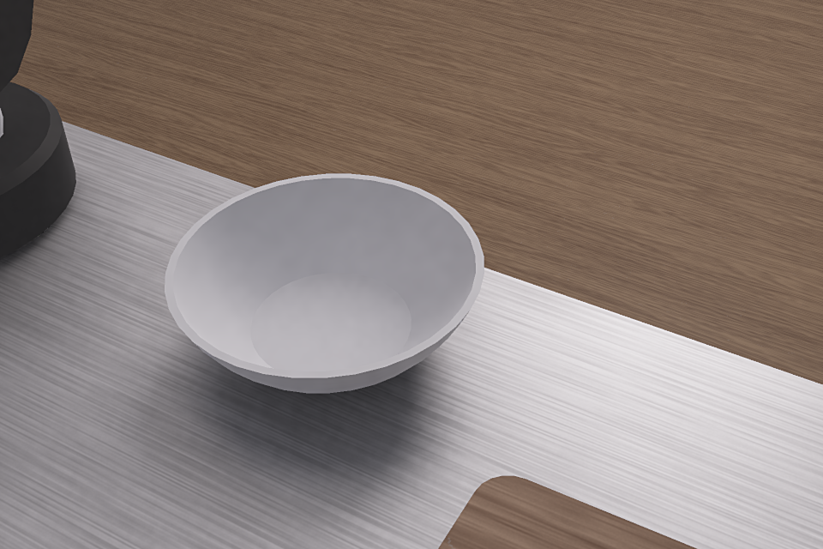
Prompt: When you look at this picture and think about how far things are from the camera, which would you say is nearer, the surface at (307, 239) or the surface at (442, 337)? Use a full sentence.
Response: In the comparison between the surface at (307, 239) and the surface at (442, 337), the closer to the camera is the surface at (442, 337).

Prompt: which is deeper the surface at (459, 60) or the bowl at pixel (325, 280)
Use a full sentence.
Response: Checking the surface at (459, 60) against the bowl at pixel (325, 280), the farther from the camera turns out to be the surface at (459, 60).

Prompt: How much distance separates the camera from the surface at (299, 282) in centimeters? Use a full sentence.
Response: The surface at (299, 282) has a depth from the camera of 42.1 centimeters.

